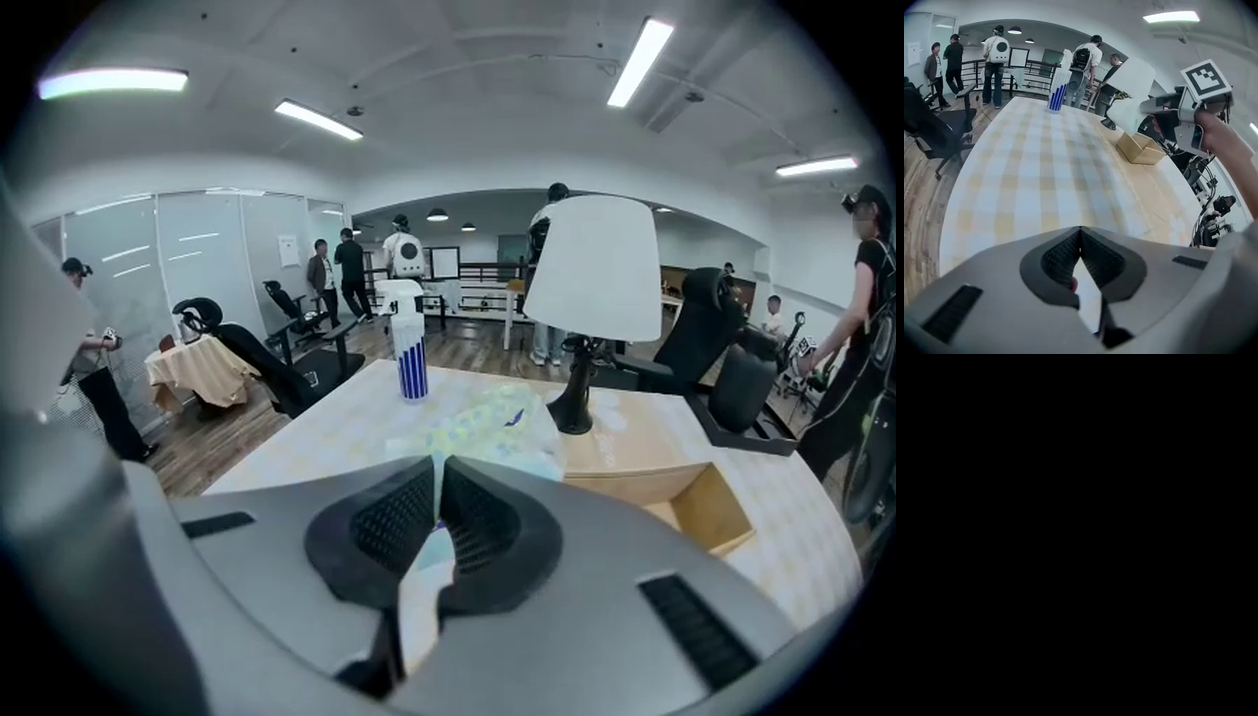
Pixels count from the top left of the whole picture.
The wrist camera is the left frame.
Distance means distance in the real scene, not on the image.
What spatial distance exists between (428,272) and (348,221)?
82.71 inches

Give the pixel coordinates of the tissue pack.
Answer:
(490, 419)

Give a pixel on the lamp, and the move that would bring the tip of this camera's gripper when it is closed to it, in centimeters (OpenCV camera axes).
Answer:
(596, 287), offset (19.2, -13.4, 11.5)

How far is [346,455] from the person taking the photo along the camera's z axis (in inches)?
11.85

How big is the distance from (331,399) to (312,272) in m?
3.186

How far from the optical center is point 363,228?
12.109 ft

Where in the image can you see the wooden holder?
(685, 511)

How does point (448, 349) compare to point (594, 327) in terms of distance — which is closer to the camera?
point (594, 327)

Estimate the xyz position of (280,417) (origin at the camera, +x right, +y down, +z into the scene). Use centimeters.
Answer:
(-128.9, 50.8, 135.1)

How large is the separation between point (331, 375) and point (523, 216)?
365.3 cm

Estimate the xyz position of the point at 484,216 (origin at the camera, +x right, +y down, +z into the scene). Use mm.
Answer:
(652, -2346, 3244)

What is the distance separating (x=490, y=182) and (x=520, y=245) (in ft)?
3.831

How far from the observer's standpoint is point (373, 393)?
46.0cm

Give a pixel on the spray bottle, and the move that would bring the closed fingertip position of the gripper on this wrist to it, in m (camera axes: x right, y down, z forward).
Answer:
(410, 355), offset (-0.057, -0.047, 0.270)

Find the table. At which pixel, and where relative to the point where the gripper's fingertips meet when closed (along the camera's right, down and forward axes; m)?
(295, 449), offset (-0.256, 0.116, 0.193)

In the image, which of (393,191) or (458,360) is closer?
(458,360)

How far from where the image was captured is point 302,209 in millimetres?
2394

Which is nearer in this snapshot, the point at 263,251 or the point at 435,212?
the point at 263,251

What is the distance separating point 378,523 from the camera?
0.062 m

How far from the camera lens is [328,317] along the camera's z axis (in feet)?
10.102

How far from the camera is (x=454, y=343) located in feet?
8.394

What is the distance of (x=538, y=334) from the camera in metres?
2.007
